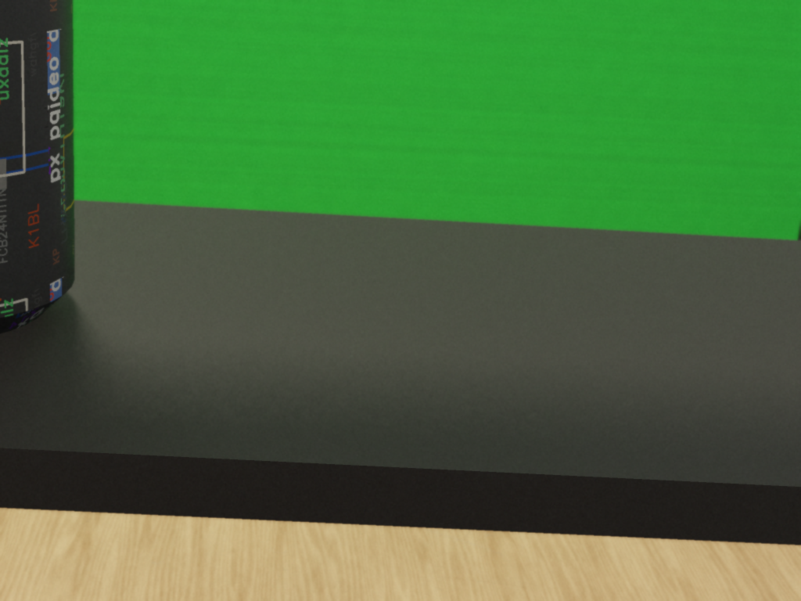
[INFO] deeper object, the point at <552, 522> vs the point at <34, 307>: point at <34, 307>
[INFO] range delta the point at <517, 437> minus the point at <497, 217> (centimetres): -74.4
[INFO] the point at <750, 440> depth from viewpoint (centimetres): 26.1
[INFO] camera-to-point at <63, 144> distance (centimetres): 29.3
